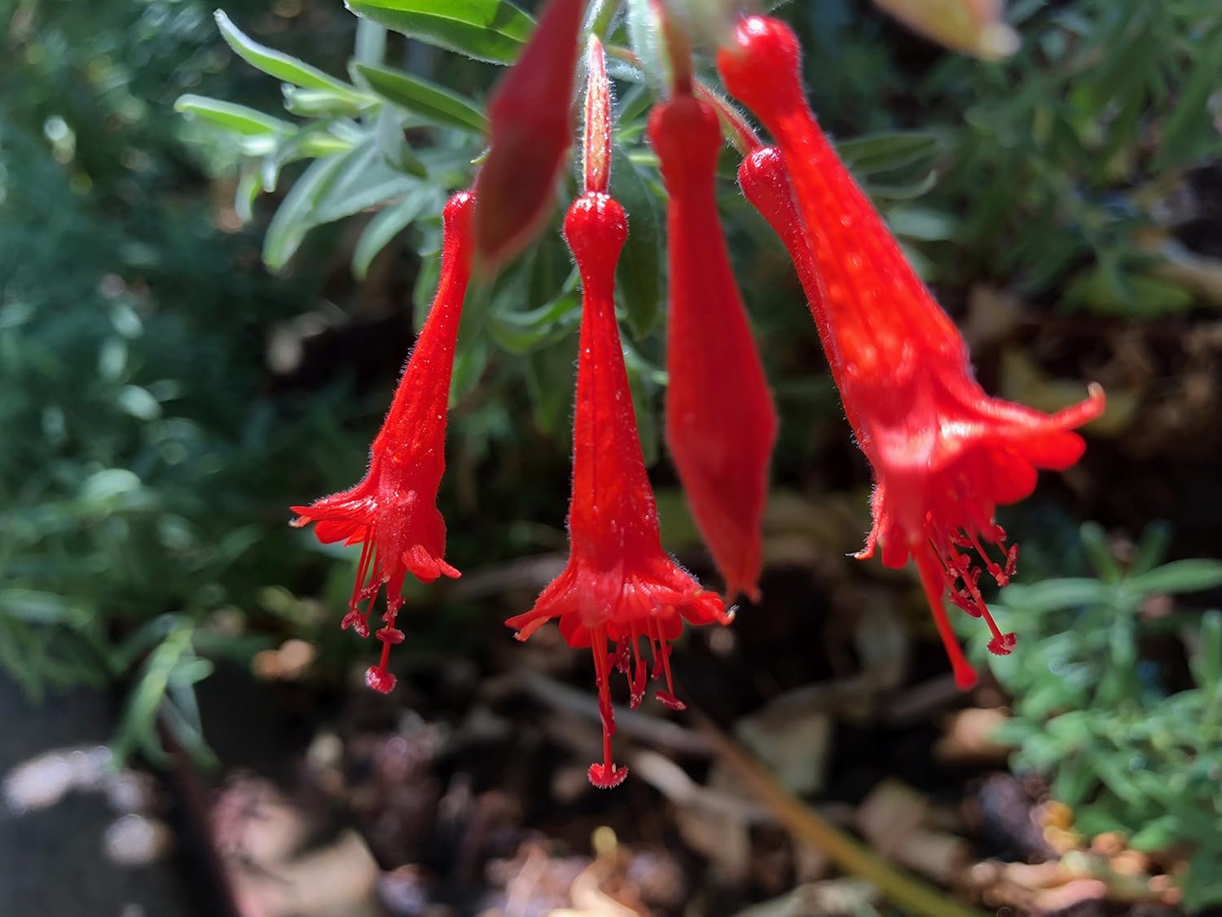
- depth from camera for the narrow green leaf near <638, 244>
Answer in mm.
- 92 mm
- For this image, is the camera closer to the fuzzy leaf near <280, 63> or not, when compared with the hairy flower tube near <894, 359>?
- nope
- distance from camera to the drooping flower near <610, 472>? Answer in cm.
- 8.0 cm
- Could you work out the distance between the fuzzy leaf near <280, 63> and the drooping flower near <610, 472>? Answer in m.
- 0.043 m
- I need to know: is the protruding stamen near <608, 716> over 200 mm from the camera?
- nope
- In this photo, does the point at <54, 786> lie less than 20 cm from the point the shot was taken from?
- yep
